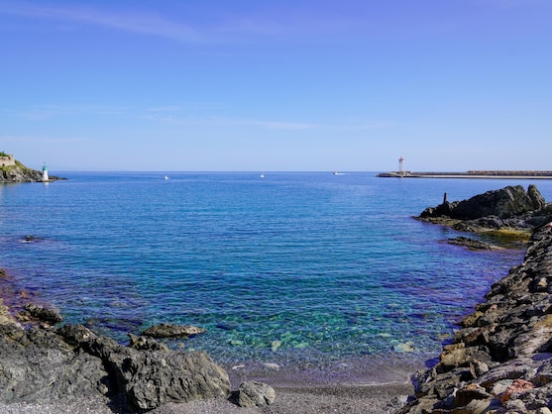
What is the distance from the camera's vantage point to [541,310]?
16600 millimetres

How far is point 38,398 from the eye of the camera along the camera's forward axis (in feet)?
45.5

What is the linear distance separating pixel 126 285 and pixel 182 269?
15.8ft

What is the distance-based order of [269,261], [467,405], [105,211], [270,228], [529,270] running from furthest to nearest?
[105,211], [270,228], [269,261], [529,270], [467,405]

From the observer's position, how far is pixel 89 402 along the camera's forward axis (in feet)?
45.3

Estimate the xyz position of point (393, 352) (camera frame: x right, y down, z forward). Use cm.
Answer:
(473, 583, 1837)

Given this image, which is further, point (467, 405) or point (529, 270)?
point (529, 270)

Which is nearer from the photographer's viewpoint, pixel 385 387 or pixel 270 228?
pixel 385 387

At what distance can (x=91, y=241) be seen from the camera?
147ft

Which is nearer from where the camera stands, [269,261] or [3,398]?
[3,398]

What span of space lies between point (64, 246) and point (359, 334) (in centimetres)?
3180

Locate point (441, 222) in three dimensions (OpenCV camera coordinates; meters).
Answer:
(21.88, 2.04, 60.41)

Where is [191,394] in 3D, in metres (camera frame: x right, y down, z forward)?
(-2.56, 5.72, 14.06)

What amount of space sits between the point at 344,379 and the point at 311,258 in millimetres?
20115

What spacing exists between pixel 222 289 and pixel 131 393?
1355cm

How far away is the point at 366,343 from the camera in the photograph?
1925 cm

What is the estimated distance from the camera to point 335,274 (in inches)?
1219

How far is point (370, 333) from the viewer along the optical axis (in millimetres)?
20323

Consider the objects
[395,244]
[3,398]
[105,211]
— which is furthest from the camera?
[105,211]

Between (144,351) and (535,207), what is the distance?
188 ft

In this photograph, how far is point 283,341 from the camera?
63.8ft

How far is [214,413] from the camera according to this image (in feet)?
43.9

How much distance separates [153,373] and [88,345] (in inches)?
151
